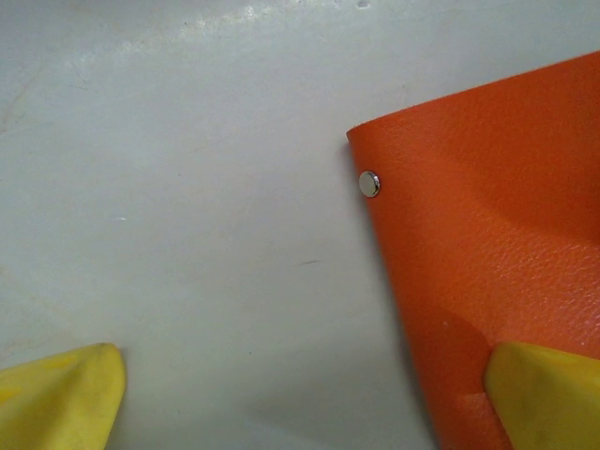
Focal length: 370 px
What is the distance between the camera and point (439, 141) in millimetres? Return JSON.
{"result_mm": 86}
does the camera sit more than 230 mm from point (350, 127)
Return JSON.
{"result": false}
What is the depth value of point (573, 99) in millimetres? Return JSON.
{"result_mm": 88}
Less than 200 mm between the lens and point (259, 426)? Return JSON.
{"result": true}
